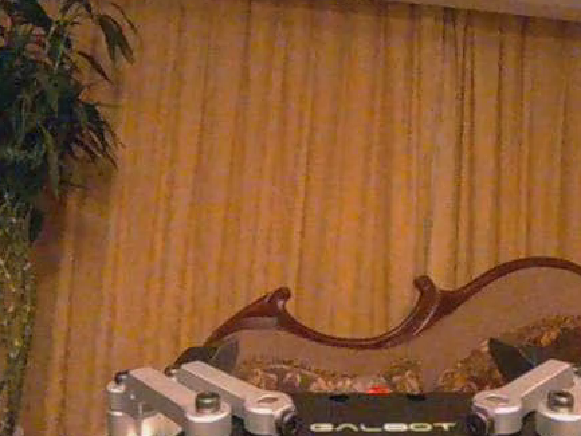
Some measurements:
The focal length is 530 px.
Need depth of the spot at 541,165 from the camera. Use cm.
About 263.7 cm.
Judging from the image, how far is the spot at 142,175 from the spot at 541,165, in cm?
About 200.9 cm.
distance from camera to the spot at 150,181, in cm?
About 260.9 cm.
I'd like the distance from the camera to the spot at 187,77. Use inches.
About 103.9 in.
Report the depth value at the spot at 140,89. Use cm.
About 263.5 cm.
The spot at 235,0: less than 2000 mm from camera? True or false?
False.
